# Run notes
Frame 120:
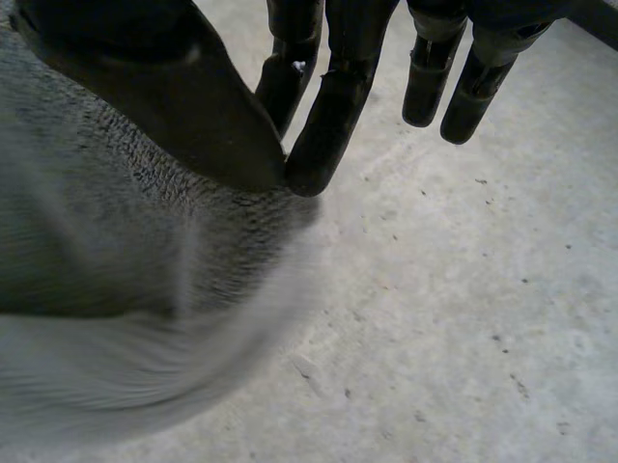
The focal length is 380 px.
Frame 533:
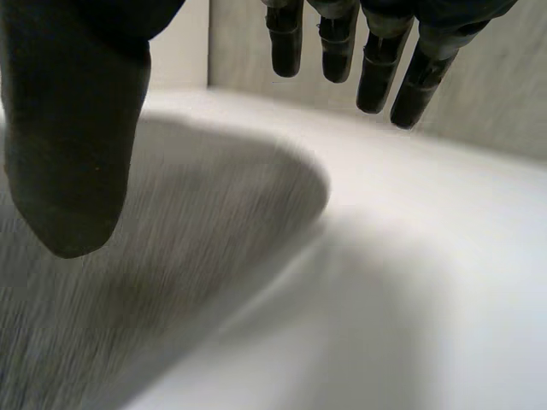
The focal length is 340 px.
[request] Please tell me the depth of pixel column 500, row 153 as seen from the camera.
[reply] roughly 22.0 inches
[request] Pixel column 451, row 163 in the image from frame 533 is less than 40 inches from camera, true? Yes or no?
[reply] yes
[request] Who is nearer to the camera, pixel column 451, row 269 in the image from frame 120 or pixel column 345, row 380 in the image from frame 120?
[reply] pixel column 345, row 380 in the image from frame 120
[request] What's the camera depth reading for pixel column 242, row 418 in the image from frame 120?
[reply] roughly 20.0 inches
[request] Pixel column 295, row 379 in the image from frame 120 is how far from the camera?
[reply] roughly 21.2 inches
